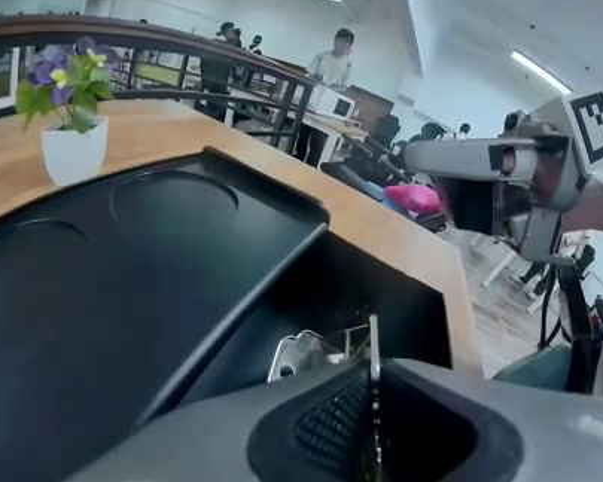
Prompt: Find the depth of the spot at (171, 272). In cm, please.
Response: 10.5cm

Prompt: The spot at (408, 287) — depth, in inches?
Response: 6.6in

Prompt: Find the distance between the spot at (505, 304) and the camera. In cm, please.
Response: 170.9cm

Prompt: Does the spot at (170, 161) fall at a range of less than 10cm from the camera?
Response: no

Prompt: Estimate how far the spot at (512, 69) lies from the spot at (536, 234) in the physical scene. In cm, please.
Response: 479.4cm

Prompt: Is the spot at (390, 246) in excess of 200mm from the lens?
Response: yes

